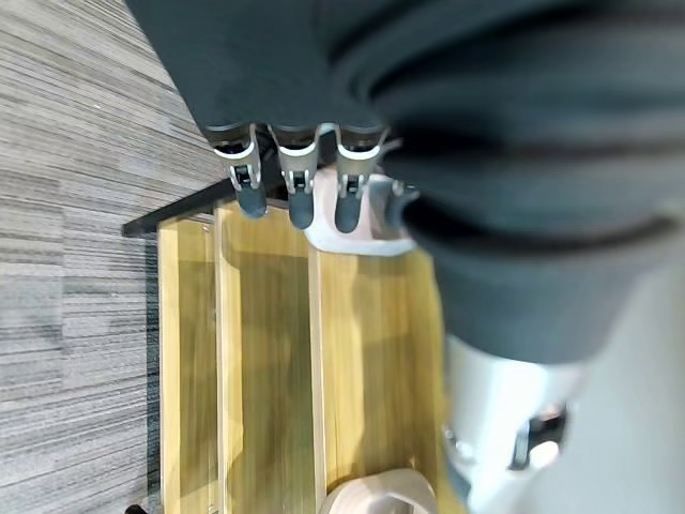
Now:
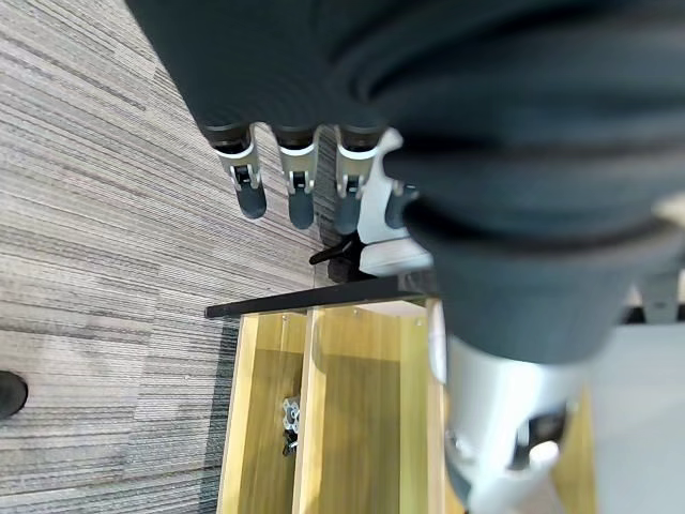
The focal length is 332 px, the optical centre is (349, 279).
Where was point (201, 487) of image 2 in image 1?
[147, 391]
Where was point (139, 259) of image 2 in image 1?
[32, 175]
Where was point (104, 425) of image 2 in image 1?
[31, 344]
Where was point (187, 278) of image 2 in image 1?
[94, 195]
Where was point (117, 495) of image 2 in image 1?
[59, 403]
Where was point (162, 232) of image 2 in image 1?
[53, 144]
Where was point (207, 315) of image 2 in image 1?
[125, 233]
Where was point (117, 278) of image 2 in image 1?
[10, 197]
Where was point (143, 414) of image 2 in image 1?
[73, 332]
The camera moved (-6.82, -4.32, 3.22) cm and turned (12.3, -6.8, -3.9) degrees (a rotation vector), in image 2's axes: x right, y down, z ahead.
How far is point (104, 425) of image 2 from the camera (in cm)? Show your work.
Match in image 1: (31, 344)
Lens distortion: small
With the camera's turn undone = (31, 344) rotated by (-12.3, 6.8, 3.9) degrees = (78, 391)
Parallax in y = 391 - 425 = -34 px
Pixels from centre = 391 - 279 = 112 px
Depth = (focal length * move down - pixels from centre * move ahead) / parallax = (332 * (-4.32) - 112 * 3.22) / (-34) = (-1434.24 - 360.64) / (-34) = -1794.88 / (-34) = 52.8 cm
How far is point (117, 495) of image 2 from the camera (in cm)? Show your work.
Match in image 1: (59, 403)
Lens distortion: small
With the camera's turn undone = (59, 403) rotated by (-12.3, 6.8, 3.9) degrees = (89, 456)
Parallax in y = 456 - 495 = -39 px
Pixels from centre = 456 - 279 = 177 px
Depth = (focal length * move down - pixels from centre * move ahead) / parallax = (332 * (-4.32) - 177 * 3.22) / (-39) = (-1434.24 - 569.94) / (-39) = -2004.18 / (-39) = 51.4 cm
